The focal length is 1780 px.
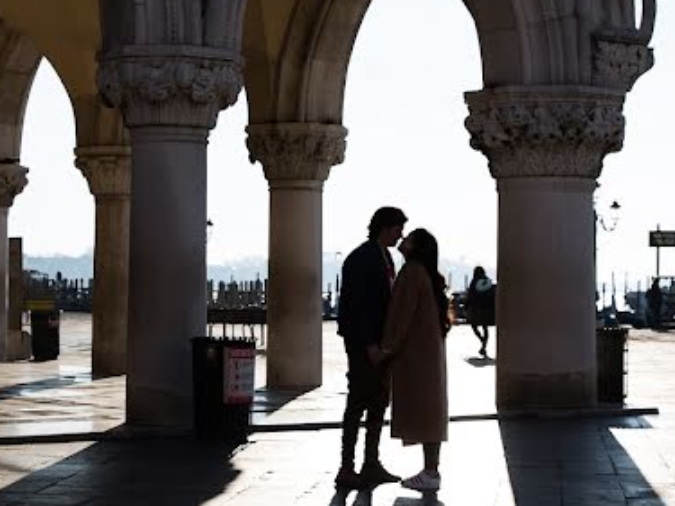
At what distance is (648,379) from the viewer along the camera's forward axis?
70.2 ft

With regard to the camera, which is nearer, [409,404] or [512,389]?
[409,404]

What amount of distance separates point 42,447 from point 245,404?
1.49 metres

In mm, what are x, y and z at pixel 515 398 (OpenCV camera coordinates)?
(1505, 1232, 15195)

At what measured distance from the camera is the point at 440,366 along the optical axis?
1019 centimetres

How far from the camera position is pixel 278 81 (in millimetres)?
19058

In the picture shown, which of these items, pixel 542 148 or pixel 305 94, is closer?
pixel 542 148

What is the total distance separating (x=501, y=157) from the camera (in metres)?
15.2

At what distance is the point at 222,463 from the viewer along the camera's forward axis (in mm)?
11160

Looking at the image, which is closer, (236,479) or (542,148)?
(236,479)

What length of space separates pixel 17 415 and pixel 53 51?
306 inches

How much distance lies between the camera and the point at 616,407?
51.1ft

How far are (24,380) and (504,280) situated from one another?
6379 mm

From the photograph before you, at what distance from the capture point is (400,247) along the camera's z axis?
10171 millimetres

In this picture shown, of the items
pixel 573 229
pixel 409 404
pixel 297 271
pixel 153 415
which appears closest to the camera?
pixel 409 404

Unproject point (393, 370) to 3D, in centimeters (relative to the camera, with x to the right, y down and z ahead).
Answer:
(32, 67, 1024)

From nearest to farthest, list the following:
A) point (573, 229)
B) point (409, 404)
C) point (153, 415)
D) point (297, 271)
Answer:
1. point (409, 404)
2. point (153, 415)
3. point (573, 229)
4. point (297, 271)

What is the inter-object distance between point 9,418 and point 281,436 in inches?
89.4

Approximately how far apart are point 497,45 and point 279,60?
438cm

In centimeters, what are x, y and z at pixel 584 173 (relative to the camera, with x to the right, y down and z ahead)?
(208, -67, 1515)

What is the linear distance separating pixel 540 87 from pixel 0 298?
10.5m

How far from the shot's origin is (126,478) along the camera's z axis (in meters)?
10.3

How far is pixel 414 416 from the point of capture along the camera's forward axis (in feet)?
33.1
